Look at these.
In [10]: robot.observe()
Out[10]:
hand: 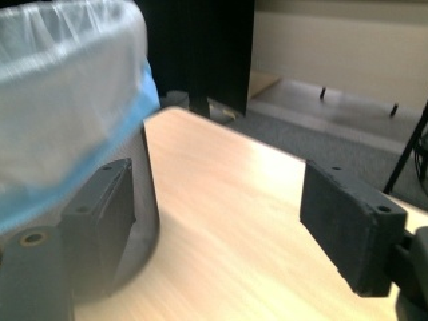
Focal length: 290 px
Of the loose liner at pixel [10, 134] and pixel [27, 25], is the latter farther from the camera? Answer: Yes
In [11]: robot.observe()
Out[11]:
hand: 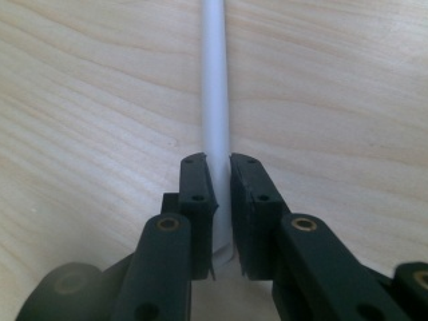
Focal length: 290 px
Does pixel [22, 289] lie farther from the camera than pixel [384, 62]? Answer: No
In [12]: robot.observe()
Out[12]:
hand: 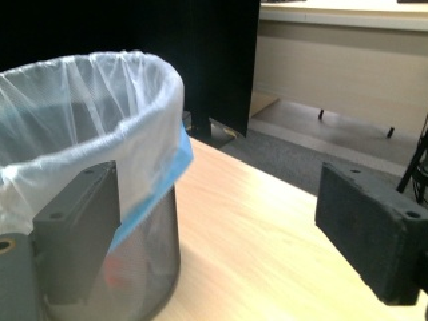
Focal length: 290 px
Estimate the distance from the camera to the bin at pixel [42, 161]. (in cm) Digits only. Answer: 16.3
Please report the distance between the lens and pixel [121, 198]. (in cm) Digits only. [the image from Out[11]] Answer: 11.7
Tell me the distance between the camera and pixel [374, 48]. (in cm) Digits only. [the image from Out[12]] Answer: 137.2
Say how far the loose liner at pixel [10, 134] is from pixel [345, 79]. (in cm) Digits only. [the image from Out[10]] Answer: 164.0
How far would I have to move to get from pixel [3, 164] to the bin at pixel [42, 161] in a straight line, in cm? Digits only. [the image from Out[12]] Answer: 22.0
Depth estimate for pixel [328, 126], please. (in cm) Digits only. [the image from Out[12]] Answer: 199.1
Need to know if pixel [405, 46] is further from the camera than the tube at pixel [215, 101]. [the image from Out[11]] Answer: Yes
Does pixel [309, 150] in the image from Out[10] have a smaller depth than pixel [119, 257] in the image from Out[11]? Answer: No
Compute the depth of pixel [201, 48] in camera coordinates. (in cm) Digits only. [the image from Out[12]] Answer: 152.4
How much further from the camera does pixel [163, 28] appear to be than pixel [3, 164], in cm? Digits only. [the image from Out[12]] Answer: 104.6
